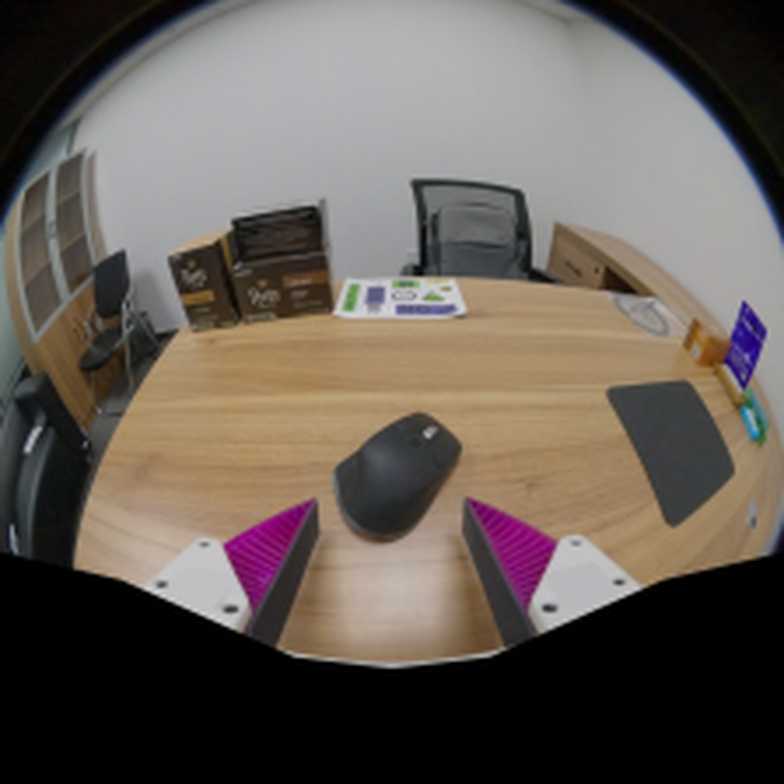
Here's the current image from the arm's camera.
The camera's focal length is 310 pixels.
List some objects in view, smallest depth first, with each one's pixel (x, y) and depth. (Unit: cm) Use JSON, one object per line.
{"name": "black computer mouse", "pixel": [393, 477], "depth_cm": 20.8}
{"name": "brown cardboard box", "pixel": [201, 267], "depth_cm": 35.8}
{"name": "brown cardboard box", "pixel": [292, 285], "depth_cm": 41.1}
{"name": "white printed paper", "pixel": [393, 295], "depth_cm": 49.2}
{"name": "black office chair", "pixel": [467, 229], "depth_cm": 81.8}
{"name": "wooden cabinet", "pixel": [575, 257], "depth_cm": 100.8}

